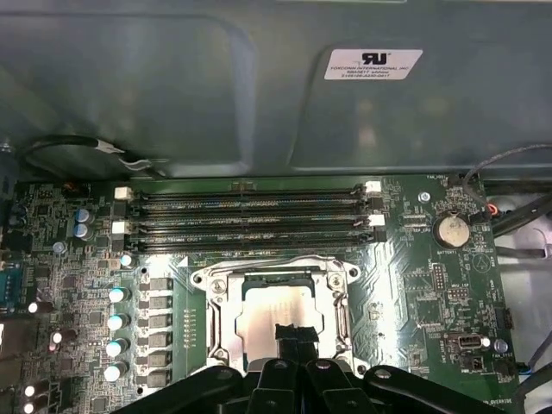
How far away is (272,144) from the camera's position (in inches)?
7.14

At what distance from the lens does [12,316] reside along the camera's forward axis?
0.606ft

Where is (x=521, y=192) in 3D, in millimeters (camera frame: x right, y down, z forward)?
(182, -14, 250)

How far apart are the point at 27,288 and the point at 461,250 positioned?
0.884ft

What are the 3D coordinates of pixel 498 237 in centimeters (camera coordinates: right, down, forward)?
(15.8, 1.9, 24.0)

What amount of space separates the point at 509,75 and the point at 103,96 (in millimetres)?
157

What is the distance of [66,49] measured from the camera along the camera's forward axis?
10.9 cm

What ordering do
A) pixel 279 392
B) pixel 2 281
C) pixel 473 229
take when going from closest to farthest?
pixel 279 392 → pixel 2 281 → pixel 473 229

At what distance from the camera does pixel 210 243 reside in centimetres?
20.9

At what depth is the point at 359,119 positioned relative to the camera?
6.19 inches

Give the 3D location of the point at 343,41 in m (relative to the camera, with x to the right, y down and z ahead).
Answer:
(0.021, -0.054, 0.107)

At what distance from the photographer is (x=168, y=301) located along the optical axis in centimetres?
20.1

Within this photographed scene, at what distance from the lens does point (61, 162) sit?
186 millimetres

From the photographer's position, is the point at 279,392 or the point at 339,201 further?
the point at 339,201

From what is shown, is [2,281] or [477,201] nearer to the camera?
[2,281]

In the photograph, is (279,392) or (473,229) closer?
(279,392)

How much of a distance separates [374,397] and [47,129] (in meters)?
0.173

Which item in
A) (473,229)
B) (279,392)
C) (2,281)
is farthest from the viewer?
(473,229)

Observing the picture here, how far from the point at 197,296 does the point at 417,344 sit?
0.137m

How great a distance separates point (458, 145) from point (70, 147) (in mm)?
208

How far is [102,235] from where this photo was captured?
0.686ft

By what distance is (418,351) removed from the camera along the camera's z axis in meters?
0.205

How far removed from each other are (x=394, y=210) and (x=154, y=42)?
173mm
